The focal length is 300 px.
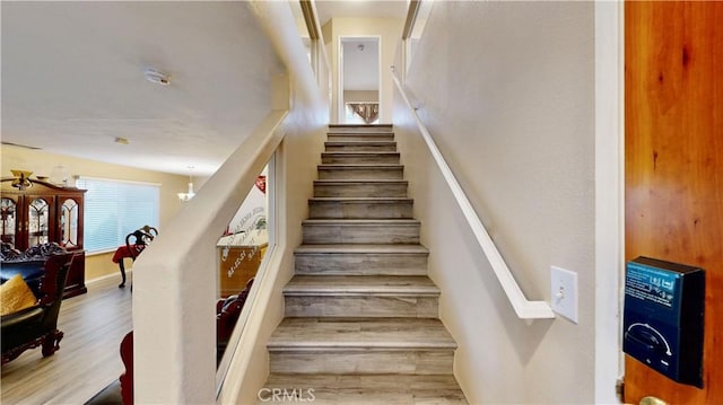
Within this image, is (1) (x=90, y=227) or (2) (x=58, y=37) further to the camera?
(1) (x=90, y=227)

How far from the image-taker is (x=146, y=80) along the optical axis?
185 centimetres

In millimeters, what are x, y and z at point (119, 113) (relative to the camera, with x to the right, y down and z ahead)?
(-2066, -761, 2562)

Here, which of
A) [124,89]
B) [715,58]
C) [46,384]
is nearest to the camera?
[715,58]

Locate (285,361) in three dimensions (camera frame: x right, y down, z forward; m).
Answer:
(-0.38, 0.79, 1.49)

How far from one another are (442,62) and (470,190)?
91cm

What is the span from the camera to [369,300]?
5.75ft

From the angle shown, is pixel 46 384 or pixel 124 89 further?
pixel 46 384

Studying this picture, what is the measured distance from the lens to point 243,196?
1.17 meters

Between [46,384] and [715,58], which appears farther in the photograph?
[46,384]

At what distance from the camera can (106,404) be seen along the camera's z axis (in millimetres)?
2240

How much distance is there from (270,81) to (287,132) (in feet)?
1.07

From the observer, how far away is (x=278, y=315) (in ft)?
5.46

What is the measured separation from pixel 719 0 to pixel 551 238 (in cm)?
52

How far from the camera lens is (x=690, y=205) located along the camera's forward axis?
0.45 meters

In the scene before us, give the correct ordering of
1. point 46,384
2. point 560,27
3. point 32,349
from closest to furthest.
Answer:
point 560,27 < point 46,384 < point 32,349

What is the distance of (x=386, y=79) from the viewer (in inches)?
232

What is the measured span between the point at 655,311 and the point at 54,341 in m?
4.65

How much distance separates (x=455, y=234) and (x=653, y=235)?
1005 millimetres

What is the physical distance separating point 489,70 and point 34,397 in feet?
13.0

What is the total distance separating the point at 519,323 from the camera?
3.10ft

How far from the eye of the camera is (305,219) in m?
2.54

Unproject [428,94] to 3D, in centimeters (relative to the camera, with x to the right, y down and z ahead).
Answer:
(49, -78, 217)
